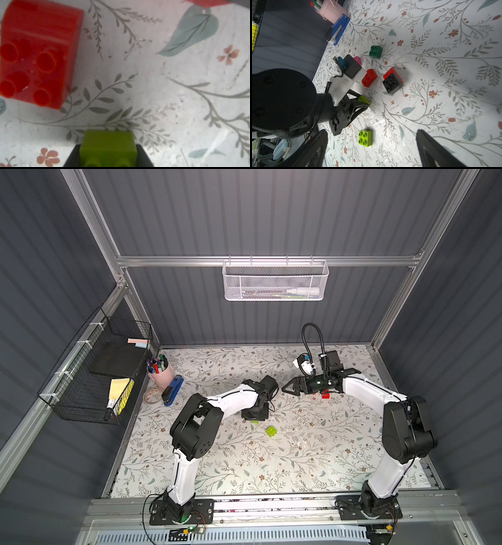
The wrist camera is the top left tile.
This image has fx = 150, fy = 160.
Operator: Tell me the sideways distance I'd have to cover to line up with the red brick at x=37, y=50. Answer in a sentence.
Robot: Compared with the fingertips, the red brick at x=37, y=50 sits off to the side by 3.2 centimeters to the left.
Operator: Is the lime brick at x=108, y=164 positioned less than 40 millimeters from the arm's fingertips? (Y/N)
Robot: Y
